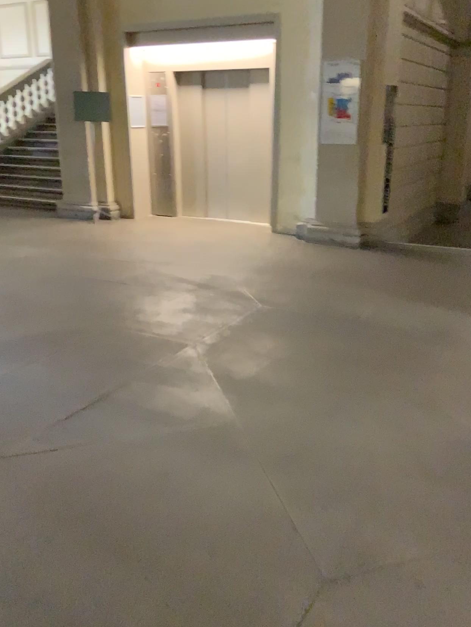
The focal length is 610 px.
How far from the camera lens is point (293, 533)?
7.48 ft

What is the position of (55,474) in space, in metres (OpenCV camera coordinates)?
(-0.78, 0.70, 2.65)

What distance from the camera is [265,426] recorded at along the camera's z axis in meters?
3.07

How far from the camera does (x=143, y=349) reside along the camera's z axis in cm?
405

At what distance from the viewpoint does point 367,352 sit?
397 cm

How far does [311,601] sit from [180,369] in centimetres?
197

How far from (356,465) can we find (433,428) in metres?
0.56

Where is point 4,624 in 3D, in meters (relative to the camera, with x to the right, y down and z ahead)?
(-0.71, 0.95, 1.89)

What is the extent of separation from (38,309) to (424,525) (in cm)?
345

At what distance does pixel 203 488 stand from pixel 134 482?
0.29 m

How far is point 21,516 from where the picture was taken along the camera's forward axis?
237 centimetres

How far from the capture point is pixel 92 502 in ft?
8.07

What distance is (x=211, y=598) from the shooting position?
1.98 metres

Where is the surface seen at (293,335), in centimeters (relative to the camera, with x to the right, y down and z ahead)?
(41, 16, 427)

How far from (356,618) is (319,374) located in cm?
185

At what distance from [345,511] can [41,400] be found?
179 cm

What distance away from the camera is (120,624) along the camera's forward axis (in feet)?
6.18

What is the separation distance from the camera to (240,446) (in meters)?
2.89
